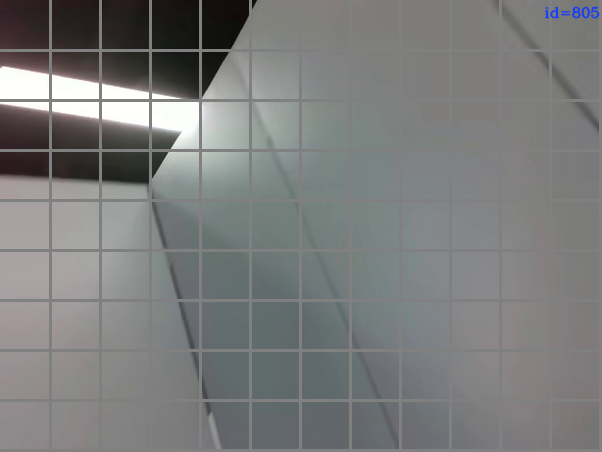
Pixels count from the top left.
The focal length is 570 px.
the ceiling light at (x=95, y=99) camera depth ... 132.4 cm
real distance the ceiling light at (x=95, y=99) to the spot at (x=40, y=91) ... 14.6 cm
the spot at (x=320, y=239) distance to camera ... 82.5 cm
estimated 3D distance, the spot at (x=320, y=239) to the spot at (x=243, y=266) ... 20.8 cm
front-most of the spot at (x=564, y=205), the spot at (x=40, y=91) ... The spot at (x=564, y=205)
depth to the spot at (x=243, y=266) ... 98.0 cm
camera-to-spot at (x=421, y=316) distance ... 67.3 cm
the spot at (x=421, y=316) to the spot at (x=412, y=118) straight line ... 24.1 cm
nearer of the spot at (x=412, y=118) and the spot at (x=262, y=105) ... The spot at (x=412, y=118)
